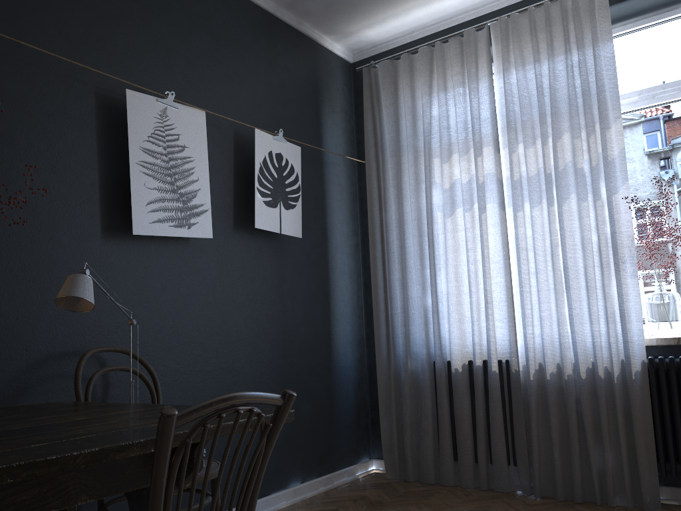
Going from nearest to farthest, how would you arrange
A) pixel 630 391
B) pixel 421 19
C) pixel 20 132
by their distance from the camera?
pixel 20 132, pixel 630 391, pixel 421 19

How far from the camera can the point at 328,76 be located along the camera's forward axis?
415cm

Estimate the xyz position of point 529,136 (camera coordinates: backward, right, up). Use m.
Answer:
(-3.37, 1.08, 0.73)

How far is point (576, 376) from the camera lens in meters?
3.12

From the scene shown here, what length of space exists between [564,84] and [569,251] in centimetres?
95

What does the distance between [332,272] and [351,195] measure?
629mm

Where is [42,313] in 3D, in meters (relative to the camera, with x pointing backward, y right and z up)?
(-2.31, -1.17, -0.19)

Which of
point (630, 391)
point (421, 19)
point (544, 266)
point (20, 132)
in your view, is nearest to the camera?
point (20, 132)

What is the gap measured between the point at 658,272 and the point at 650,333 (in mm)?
329

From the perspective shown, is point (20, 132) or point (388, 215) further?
point (388, 215)

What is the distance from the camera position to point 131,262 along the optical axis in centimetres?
267

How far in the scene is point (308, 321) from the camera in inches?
144

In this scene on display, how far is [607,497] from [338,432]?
62.4 inches

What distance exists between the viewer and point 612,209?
308 centimetres

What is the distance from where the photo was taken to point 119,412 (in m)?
1.71

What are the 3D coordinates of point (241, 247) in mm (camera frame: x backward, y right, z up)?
(-3254, -545, 94)

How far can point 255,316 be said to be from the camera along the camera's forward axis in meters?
3.28

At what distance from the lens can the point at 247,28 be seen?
11.5ft

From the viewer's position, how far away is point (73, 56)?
2.54 meters

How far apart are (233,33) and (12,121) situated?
1492mm

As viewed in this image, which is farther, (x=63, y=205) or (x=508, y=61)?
(x=508, y=61)

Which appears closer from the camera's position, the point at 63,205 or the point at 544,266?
the point at 63,205

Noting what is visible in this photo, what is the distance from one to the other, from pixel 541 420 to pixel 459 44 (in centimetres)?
232
